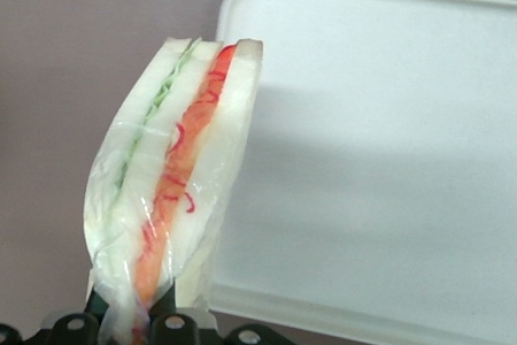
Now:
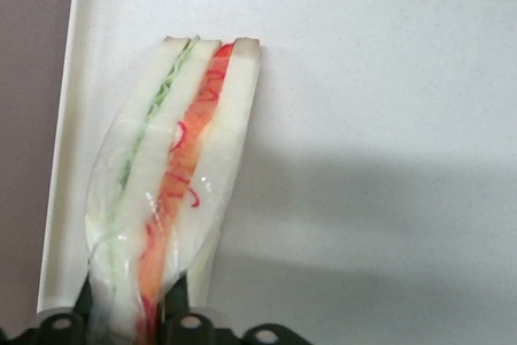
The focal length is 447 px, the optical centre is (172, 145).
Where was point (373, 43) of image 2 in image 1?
[420, 43]
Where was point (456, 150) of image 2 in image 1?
[471, 111]
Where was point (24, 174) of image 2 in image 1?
hidden
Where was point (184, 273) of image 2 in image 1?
moved
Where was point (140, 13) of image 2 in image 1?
[263, 23]
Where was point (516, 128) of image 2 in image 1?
[509, 96]
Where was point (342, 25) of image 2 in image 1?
[400, 32]
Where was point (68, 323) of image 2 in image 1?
on the gripper
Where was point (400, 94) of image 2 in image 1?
[436, 76]
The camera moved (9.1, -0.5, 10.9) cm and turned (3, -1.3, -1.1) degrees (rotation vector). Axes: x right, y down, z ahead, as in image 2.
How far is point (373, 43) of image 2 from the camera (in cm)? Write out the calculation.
In image 1: (420, 43)
Lens distortion: small
Corrected for the turn = (420, 43) rotated by (-3, 1.3, 1.1) degrees = (432, 71)
Disparity in x = 432 - 373 = 59 px
Pixels from centre = 432 - 172 = 260 px
Depth = (focal length * move right - pixels from centre * move ahead) / disparity = (447 * 9.1 - 260 * 10.9) / 59 = (4067.7 - 2834) / 59 = 1233.7 / 59 = 20.9 cm
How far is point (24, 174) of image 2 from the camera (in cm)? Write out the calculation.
In image 1: hidden, so can't triangulate
Estimated depth ~ 24.3 cm
